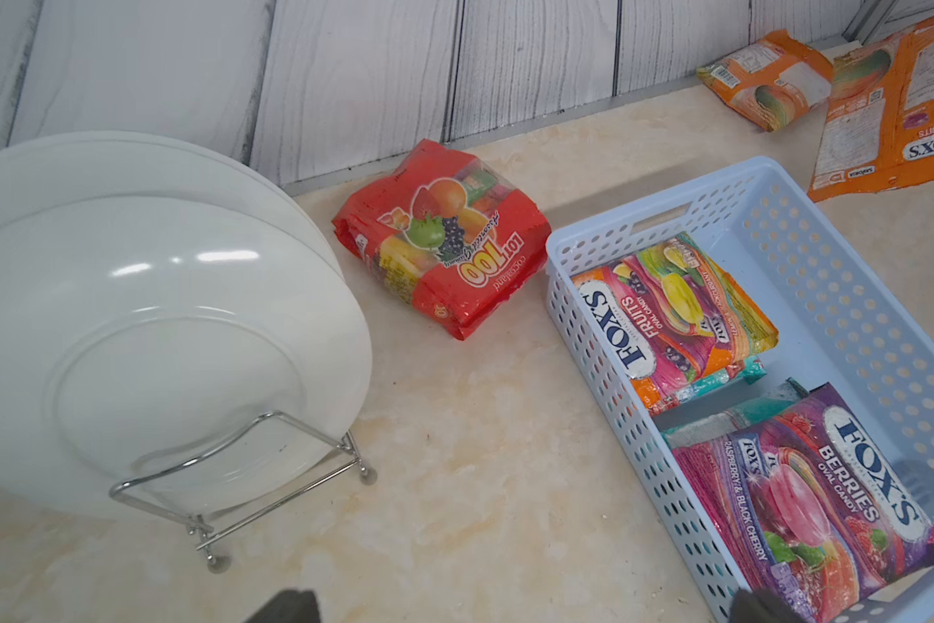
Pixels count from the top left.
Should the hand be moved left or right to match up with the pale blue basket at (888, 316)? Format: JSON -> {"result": "right"}
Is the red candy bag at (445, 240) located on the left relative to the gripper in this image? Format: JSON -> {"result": true}
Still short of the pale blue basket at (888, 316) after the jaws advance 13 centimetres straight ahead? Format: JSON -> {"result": true}
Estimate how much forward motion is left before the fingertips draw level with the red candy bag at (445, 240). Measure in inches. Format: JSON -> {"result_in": 12.8}
